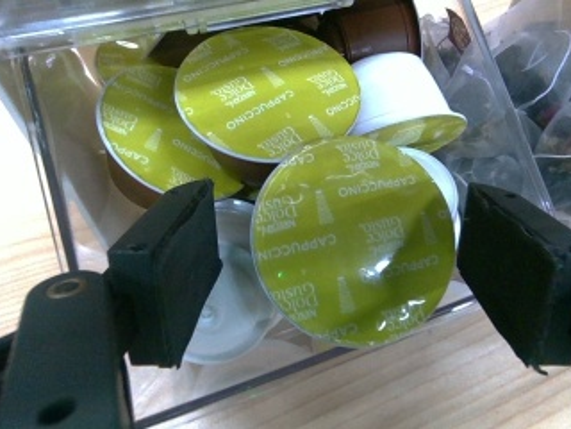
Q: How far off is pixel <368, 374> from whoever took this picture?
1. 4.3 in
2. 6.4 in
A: 2. 6.4 in
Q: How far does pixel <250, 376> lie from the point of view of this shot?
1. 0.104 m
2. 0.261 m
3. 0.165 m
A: 3. 0.165 m
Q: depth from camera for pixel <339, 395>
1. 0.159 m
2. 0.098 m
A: 1. 0.159 m
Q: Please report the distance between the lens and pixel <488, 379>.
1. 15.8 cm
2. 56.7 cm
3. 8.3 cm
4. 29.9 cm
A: 1. 15.8 cm
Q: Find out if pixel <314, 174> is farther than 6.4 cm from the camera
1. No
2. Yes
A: 2. Yes
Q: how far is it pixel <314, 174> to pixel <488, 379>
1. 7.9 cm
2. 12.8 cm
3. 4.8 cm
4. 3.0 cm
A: 2. 12.8 cm
